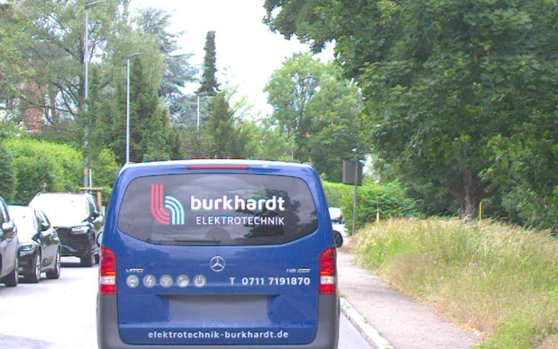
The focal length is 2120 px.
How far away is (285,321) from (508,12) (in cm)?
1924

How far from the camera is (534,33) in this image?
3413 cm

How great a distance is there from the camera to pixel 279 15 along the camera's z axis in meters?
76.5

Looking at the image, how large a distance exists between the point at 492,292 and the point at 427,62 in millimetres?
11713

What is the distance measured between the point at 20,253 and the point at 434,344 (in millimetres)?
13903

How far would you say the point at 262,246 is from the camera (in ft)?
50.2

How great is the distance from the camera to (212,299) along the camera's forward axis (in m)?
15.4

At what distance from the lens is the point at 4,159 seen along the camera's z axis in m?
75.4

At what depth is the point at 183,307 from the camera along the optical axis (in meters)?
15.4

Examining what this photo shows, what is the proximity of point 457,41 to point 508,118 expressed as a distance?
462cm

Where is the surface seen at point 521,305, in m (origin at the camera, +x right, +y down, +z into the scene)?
(2.77, 1.48, 24.17)

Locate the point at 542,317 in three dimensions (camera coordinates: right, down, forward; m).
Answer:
(2.56, 1.38, 20.52)

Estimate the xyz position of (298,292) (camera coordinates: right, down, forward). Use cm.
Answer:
(14, 85, 1537)

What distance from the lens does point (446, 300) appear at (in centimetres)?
3121

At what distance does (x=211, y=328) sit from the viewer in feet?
50.3

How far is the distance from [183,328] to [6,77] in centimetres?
5007

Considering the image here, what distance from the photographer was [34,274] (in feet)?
121
